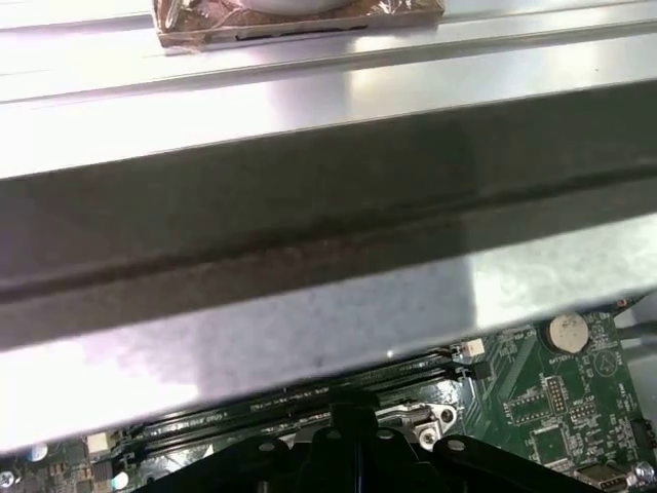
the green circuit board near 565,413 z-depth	19.1 cm
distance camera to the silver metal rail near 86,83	20.5 cm
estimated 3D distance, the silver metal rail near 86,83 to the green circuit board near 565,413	28.6 cm
